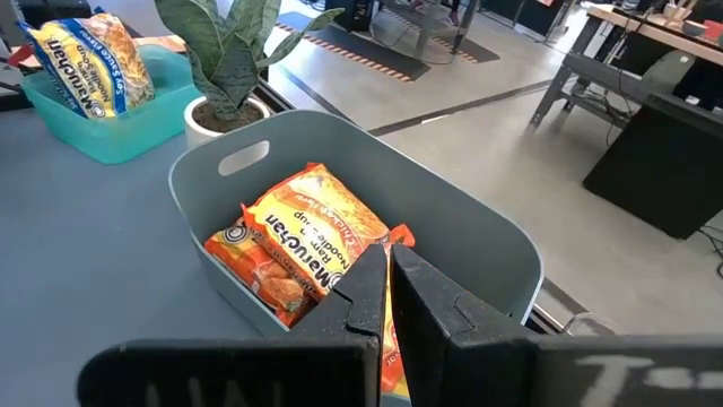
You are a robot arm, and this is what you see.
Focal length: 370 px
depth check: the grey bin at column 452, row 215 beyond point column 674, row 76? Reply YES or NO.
NO.
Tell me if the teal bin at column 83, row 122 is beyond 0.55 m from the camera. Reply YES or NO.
NO.
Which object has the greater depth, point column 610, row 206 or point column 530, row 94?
Point column 530, row 94.
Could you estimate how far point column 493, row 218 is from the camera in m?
Roughly 0.32 m.
